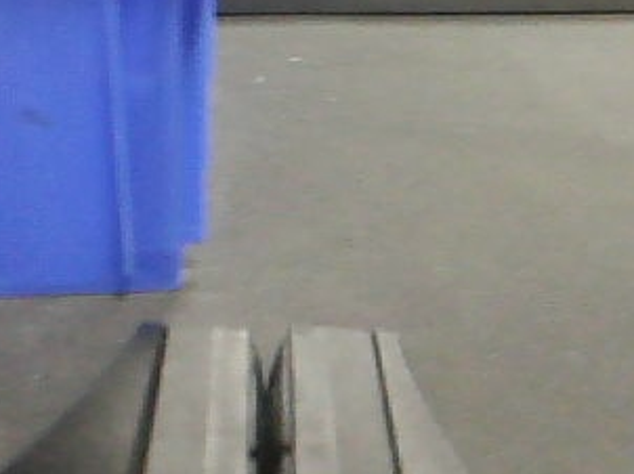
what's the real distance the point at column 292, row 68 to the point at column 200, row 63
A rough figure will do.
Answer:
0.40 m.
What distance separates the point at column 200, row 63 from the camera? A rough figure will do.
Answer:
0.45 m.
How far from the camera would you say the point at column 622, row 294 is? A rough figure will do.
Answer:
0.49 m.
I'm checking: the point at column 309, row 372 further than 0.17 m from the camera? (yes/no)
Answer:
No.
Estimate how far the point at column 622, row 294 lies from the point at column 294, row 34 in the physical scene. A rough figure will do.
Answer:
0.52 m.
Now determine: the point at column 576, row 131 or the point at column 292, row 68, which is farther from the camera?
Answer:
The point at column 292, row 68.
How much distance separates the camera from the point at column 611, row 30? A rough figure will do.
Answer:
0.98 m.
